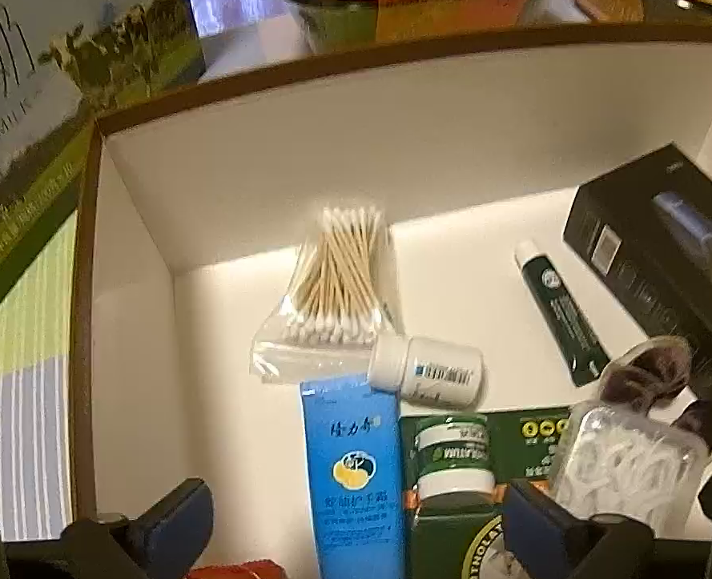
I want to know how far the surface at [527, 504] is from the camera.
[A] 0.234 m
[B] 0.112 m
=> [B] 0.112 m
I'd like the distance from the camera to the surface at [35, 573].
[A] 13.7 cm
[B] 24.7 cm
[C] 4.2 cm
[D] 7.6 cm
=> [D] 7.6 cm
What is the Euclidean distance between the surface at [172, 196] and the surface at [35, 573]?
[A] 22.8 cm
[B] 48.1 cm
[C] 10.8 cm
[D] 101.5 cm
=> [A] 22.8 cm
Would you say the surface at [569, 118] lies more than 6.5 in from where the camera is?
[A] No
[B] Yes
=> [B] Yes
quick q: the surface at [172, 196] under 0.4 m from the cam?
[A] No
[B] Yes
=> [B] Yes
